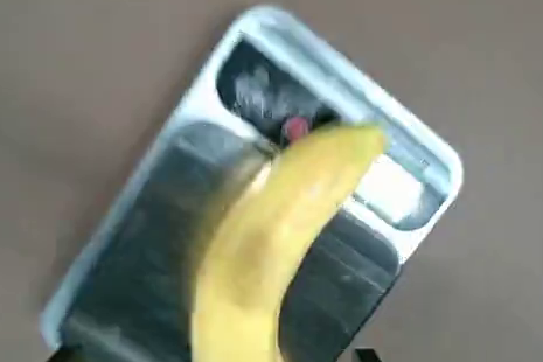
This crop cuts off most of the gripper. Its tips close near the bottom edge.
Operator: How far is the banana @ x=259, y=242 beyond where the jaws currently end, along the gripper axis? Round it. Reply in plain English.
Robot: The remaining forward travel before the fingers are even with the banana @ x=259, y=242 is 5 cm.
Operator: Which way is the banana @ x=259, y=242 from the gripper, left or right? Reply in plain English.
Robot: Horizontally, the banana @ x=259, y=242 is offset from the gripper to the right.
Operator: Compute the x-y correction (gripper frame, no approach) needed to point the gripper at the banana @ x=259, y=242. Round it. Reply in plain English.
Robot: To center the banana @ x=259, y=242 on the tool axis, the gripper moves 1 cm to the right and 3 cm up.
